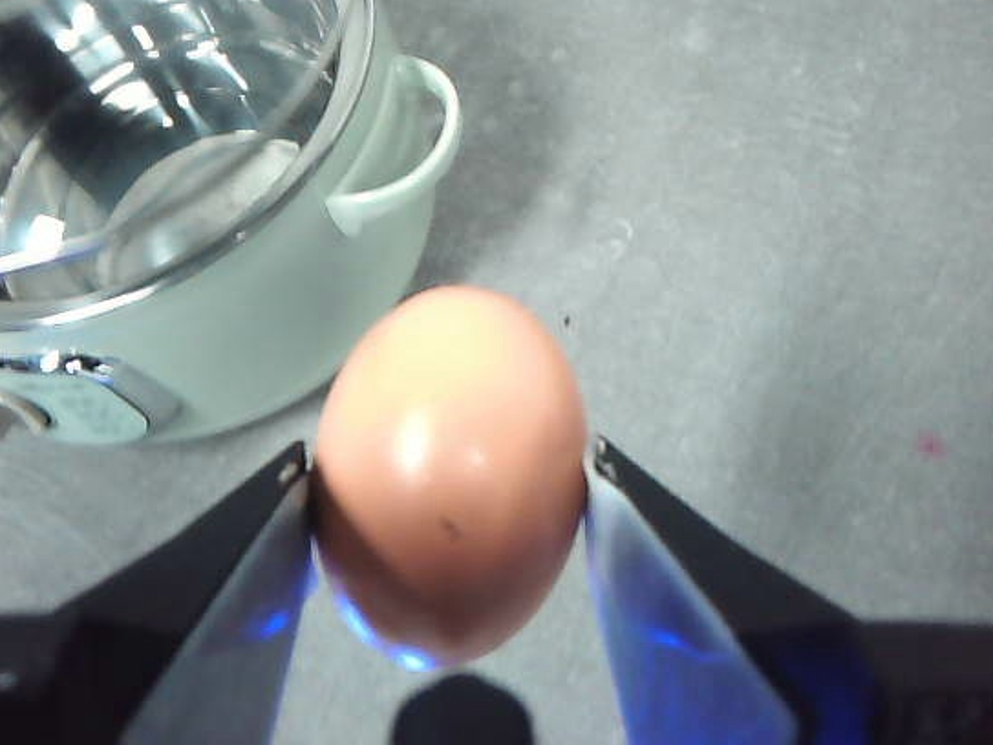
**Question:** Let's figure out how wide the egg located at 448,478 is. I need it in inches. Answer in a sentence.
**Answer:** The true width of the egg located at 448,478 is 1.5 in.

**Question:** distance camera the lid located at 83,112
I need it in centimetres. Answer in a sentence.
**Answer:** From where the picture was taken, the lid located at 83,112 is about 43.1 cm away.

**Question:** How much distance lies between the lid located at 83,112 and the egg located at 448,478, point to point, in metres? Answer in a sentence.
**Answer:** The egg located at 448,478 lies at a distance from the lid located at 83,112 of about 0.396 m.

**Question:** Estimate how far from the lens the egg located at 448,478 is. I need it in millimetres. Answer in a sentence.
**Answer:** The camera sees the egg located at 448,478 at a depth of 106 mm.

